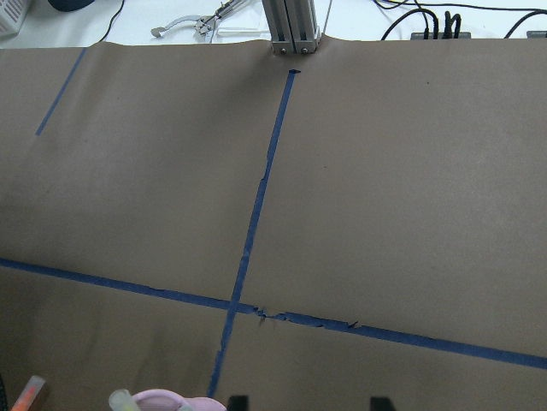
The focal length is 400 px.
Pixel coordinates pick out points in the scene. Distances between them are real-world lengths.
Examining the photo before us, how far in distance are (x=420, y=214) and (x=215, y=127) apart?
297 millimetres

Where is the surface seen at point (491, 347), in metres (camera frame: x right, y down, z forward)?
(0.200, 0.132, 0.363)

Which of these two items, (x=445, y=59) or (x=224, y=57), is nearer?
(x=445, y=59)

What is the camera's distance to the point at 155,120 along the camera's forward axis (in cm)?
58.9

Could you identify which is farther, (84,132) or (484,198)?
(84,132)

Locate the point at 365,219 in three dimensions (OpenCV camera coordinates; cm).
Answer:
(10.2, 1.7, 44.6)

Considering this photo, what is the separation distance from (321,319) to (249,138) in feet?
0.844

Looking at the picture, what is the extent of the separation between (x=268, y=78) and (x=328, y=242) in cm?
27.1

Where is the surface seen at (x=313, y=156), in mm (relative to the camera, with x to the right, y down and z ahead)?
(49, -60, 499)

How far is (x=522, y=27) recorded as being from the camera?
628mm

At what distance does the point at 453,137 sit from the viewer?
1.532 feet

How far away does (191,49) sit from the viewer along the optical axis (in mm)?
642

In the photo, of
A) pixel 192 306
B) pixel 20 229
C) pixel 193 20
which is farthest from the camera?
pixel 193 20

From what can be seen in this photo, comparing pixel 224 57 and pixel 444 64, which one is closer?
pixel 444 64

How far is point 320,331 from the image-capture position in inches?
15.83

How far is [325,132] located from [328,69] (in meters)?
0.107

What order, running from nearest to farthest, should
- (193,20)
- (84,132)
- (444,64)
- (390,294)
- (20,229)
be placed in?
(390,294), (444,64), (20,229), (84,132), (193,20)

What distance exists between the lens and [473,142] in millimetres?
459

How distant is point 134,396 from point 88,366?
0.161m

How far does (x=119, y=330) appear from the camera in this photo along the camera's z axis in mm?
451

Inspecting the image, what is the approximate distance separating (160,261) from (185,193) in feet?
0.307

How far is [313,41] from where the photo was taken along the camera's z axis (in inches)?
21.74

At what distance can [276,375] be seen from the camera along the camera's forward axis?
39.3 cm
